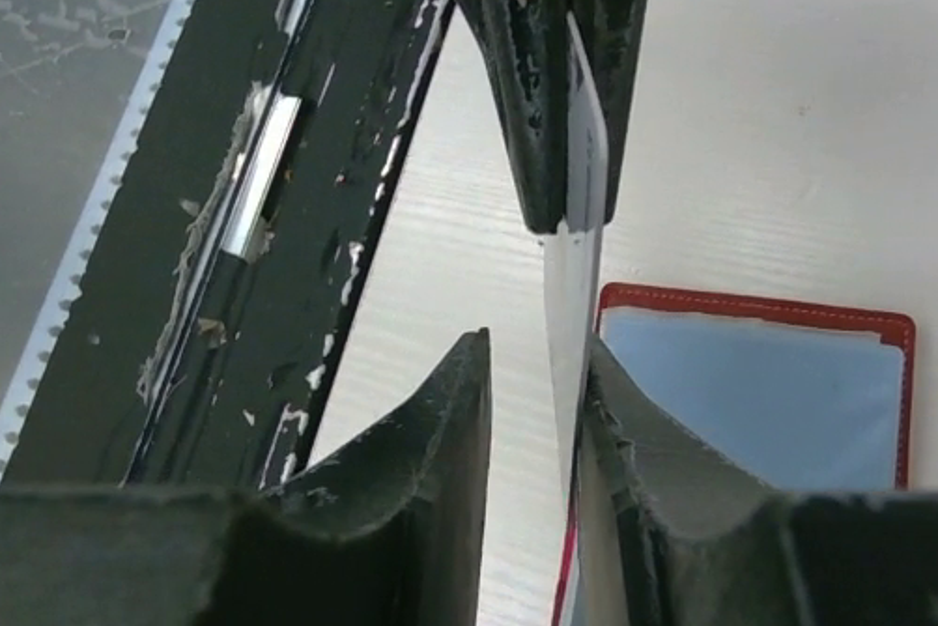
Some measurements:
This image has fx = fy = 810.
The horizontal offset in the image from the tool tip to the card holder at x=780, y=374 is 0.08 m to the right.
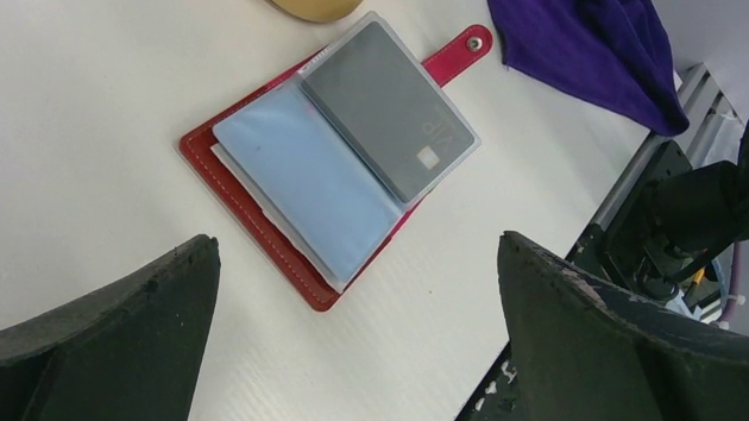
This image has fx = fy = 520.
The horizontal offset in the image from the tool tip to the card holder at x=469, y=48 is 0.07 m to the right.
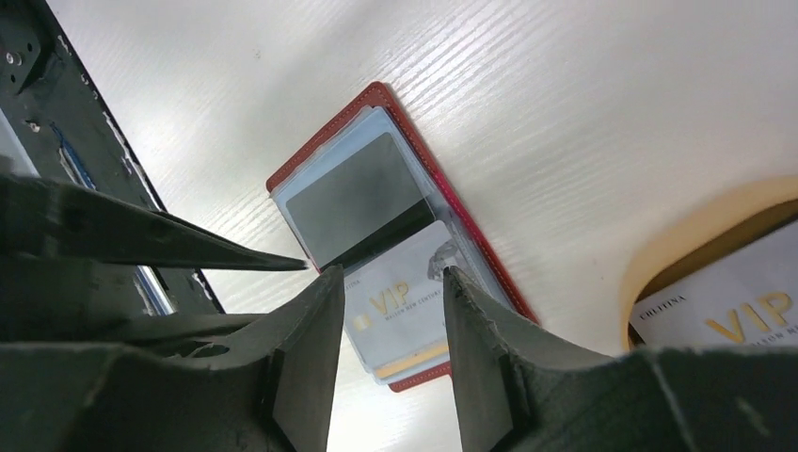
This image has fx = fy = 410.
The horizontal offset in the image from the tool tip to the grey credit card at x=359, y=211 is 0.02 m to the left.
